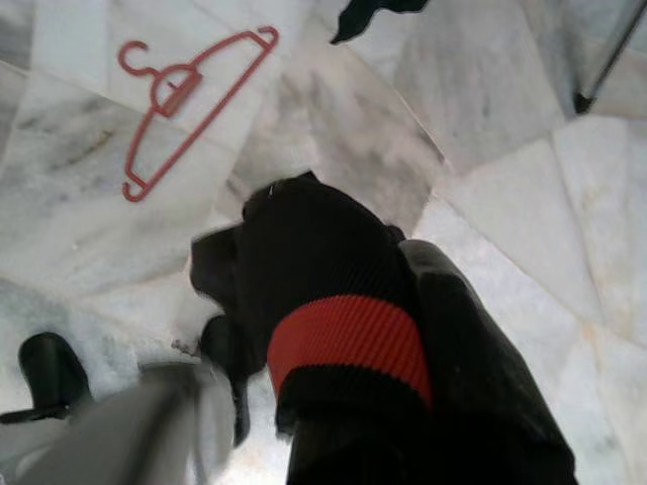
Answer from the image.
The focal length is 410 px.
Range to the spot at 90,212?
Depth: 0.613 meters.
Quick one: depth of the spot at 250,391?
The depth is 0.626 meters.
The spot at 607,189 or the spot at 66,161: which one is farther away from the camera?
The spot at 607,189 is further.
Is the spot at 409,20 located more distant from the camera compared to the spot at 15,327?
Yes.
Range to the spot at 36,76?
The camera is 0.618 meters from the spot at 36,76.
